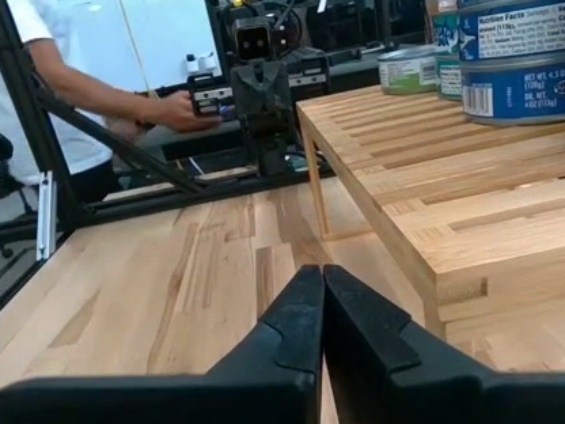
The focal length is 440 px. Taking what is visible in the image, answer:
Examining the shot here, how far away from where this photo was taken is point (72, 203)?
2.475 ft

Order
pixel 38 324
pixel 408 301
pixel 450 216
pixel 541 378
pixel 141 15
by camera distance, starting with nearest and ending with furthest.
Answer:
pixel 541 378, pixel 450 216, pixel 408 301, pixel 38 324, pixel 141 15

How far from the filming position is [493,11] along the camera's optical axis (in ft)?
0.771

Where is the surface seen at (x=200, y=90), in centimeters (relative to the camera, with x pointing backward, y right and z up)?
(-58.2, -10.9, 16.1)

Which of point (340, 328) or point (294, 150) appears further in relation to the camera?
point (294, 150)

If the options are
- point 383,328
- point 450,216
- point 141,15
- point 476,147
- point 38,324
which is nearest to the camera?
point 383,328

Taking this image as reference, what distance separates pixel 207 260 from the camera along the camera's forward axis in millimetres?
556

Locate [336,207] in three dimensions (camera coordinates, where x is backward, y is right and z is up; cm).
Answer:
(-63.7, 7.8, 0.7)

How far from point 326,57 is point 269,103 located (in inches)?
4.18

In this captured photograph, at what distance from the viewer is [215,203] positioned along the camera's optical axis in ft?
2.473

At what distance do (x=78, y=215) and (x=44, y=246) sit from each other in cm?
10.2

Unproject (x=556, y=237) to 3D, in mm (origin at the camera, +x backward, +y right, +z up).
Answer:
(-131, 82, -8)

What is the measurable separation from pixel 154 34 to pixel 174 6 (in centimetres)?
23.8

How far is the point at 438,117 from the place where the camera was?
306mm

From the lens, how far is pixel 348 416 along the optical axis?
8.0 centimetres

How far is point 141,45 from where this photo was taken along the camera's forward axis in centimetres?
304.5

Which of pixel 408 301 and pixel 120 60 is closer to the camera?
pixel 408 301

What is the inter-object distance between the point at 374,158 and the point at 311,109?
7.24 inches

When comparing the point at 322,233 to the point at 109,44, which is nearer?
the point at 322,233

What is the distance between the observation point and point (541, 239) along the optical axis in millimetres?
132

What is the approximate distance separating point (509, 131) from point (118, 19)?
3.253 m

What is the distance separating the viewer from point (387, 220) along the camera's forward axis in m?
0.173

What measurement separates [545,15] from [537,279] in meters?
0.163
